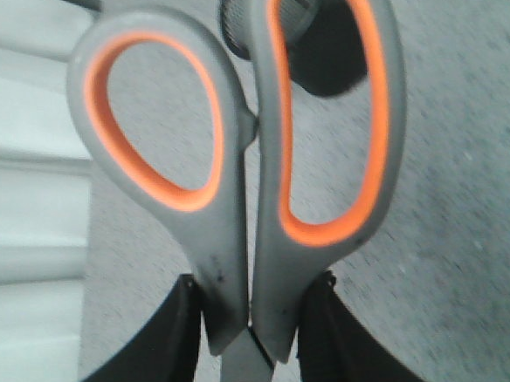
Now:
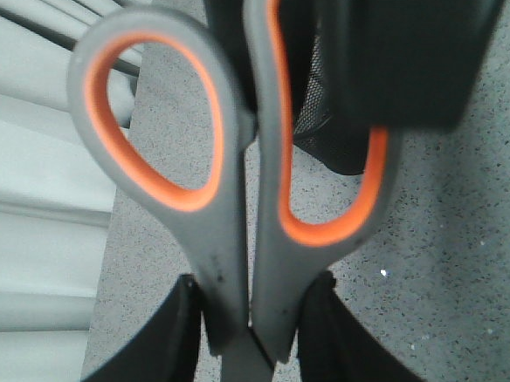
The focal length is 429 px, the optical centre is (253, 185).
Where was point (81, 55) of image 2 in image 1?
moved
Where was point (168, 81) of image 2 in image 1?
hidden
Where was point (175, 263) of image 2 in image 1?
hidden
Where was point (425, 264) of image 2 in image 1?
[411, 180]
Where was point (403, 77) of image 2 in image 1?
moved
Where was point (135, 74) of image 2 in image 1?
[98, 9]
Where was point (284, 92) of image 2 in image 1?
moved
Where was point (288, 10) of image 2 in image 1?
moved
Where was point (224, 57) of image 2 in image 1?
moved
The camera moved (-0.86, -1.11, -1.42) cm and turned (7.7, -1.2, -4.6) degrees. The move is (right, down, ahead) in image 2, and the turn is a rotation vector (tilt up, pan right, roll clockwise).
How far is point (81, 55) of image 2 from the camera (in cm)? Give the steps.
Same point in image 1: it moved, so can't triangulate
Depth by eye ≈ 8.5 cm
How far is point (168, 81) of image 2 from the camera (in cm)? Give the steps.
Same point in image 1: hidden, so can't triangulate
Depth by eye ≈ 60.5 cm
